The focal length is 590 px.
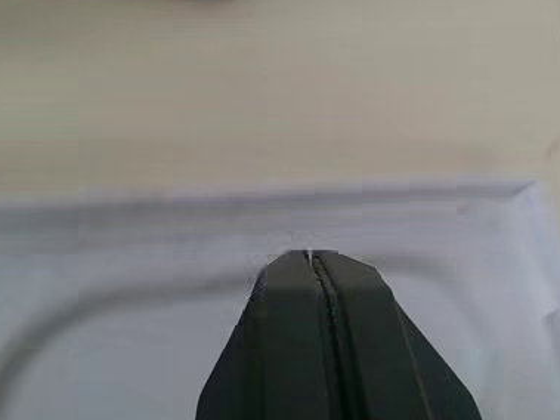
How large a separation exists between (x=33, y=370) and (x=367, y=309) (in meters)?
0.074

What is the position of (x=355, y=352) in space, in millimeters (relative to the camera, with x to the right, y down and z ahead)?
(9, 16, 66)

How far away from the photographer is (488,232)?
198 millimetres

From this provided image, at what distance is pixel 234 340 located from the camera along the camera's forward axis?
7.4cm

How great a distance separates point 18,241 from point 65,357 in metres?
0.028

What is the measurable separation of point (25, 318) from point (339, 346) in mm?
75

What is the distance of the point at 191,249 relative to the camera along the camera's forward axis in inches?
5.58

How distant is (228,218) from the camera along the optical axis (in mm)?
150

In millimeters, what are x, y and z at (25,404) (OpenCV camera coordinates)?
(-49, 38, 110)

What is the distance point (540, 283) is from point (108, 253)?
5.74 inches

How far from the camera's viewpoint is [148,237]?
0.139m

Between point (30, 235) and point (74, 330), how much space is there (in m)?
0.024

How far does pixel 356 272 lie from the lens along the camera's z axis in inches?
3.30

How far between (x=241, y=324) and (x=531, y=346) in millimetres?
143

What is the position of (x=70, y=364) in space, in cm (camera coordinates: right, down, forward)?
(-4.2, 3.1, 11.5)

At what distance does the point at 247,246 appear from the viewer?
0.148 meters

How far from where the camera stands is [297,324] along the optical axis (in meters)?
0.071

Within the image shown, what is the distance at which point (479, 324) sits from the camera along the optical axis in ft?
0.594
